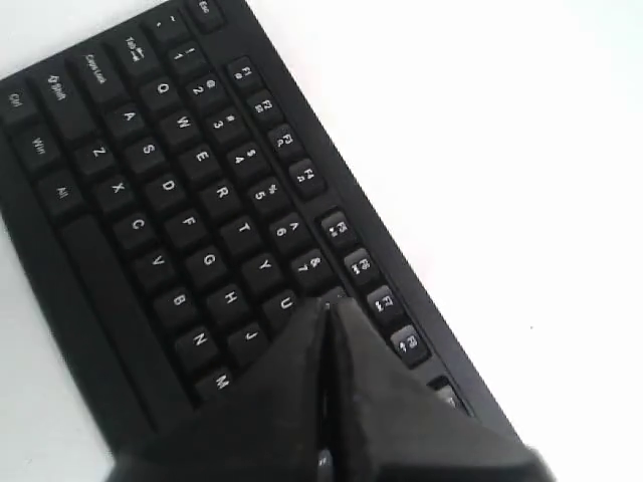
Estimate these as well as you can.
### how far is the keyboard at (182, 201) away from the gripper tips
4.8 in

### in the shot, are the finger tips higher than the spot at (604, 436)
yes

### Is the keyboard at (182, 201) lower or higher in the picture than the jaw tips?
higher

